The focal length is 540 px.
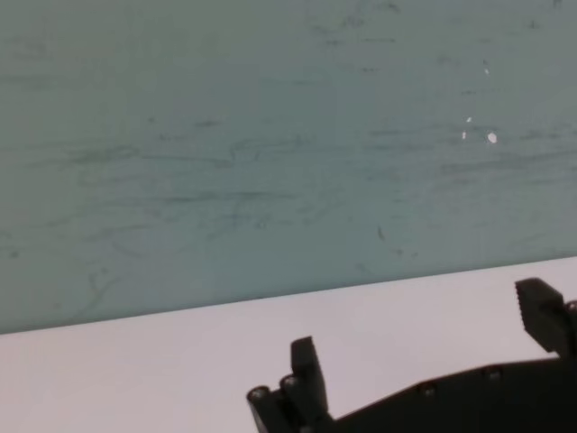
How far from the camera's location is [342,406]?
335 millimetres

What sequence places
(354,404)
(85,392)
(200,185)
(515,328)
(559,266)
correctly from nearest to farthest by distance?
(354,404) < (85,392) < (515,328) < (200,185) < (559,266)

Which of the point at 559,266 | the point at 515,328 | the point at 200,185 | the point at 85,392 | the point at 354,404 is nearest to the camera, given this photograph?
the point at 354,404

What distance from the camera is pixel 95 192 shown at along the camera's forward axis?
17.97 inches

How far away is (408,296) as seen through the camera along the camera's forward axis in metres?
0.47

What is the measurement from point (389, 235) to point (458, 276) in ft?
0.25

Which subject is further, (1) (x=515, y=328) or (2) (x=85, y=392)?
(1) (x=515, y=328)

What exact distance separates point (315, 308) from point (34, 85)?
0.949 ft

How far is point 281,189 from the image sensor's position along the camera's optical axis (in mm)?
476

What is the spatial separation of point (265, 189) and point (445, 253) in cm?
18.2

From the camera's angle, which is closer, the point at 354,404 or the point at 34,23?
the point at 354,404

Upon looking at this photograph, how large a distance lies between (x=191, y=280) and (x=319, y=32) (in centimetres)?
24.0

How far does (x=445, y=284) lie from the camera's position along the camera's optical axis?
49.2 cm

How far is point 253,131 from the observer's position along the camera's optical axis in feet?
1.51

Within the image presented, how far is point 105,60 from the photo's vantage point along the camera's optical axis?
1.409 feet

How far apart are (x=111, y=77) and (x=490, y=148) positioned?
33.0 cm

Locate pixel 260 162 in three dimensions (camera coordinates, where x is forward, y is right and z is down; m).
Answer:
(0.467, -0.030, -0.055)

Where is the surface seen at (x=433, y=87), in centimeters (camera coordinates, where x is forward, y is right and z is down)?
(46.8, 11.9, -12.0)

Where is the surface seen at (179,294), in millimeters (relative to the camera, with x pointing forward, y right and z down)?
(491, -105, 62)

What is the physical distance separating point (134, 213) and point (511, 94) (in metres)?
0.34

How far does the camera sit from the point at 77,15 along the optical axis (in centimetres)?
41.8

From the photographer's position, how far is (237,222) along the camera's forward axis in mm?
479

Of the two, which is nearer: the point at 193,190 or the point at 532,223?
the point at 193,190
